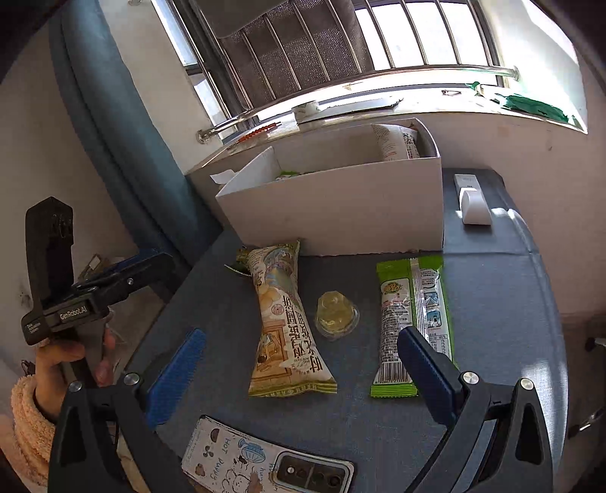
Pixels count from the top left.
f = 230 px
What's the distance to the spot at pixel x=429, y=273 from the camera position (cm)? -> 21.5 cm
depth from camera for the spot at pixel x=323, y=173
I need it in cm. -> 22.5 cm
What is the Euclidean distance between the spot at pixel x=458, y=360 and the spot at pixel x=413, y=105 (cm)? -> 51.1 cm
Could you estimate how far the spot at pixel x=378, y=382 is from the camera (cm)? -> 16.5 cm
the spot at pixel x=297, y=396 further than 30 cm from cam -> No
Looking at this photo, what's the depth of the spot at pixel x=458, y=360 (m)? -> 0.153 m
